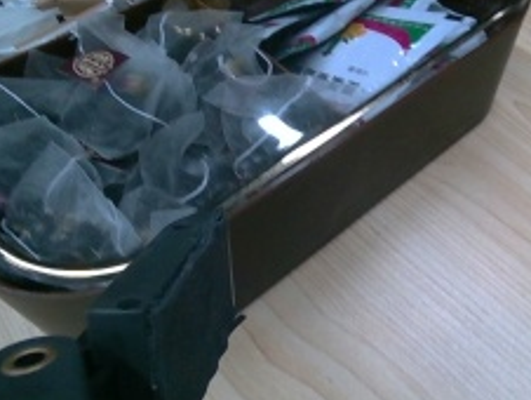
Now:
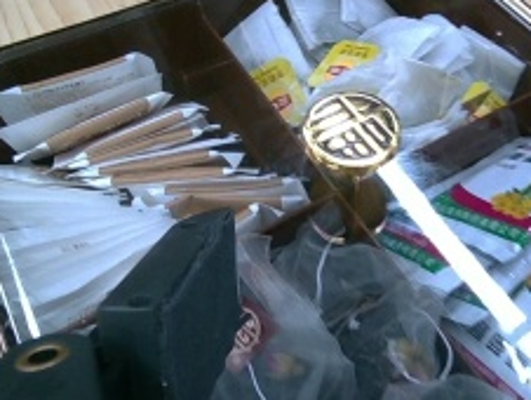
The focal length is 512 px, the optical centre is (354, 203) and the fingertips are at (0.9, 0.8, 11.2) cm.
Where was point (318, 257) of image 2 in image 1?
[160, 20]
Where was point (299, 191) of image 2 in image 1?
out of view
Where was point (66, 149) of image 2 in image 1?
out of view
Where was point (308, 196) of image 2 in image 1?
out of view
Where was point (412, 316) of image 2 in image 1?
[237, 44]
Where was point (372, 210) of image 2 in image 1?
[212, 1]
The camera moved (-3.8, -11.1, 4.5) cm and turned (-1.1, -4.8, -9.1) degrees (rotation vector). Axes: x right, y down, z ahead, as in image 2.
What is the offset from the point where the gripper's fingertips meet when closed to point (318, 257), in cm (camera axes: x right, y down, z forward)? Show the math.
Same point in image 1: (160, 20)
Lens distortion: small
Corrected for the turn = (160, 20) rotated by (1.1, 4.8, 9.1) degrees = (237, -11)
Parallax in y = -11 - 257 = -268 px
Pixels from centre = -11 - 203 = -214 px
Depth = (focal length * move down - pixels from centre * move ahead) / parallax = (512 * (-11.1) - (-214) * 4.5) / (-268) = (-5683.2 - (-963)) / (-268) = -4720.2 / (-268) = 17.6 cm
Right of the camera = (x - centre x) * depth / focal length = (318 - 354) * 17.6 / 512 = -1.2 cm
Down from the camera = (y - centre y) * depth / focal length = (257 - 203) * 17.6 / 512 = 1.9 cm
Offset = (right, down, depth) - fingertips = (-1.2, 1.9, 17.6) - (0.9, 0.8, 11.2) = (-2.1, 1.1, 6.4) cm
Between the fingers? no
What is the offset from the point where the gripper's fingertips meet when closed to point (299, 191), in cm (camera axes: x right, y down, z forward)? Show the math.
Same point in image 1: out of view, so can't triangulate
Estimated depth ~ 19.2 cm
Right of the camera = (x - centre x) * depth / focal length = (299 - 354) * 19.2 / 512 = -2.1 cm
Down from the camera = (y - centre y) * depth / focal length = (191 - 203) * 19.2 / 512 = -0.4 cm
Offset = (right, down, depth) - fingertips = (-2.1, -0.4, 19.2) - (0.9, 0.8, 11.2) = (-3.0, -1.2, 8.0) cm
Between the fingers? no
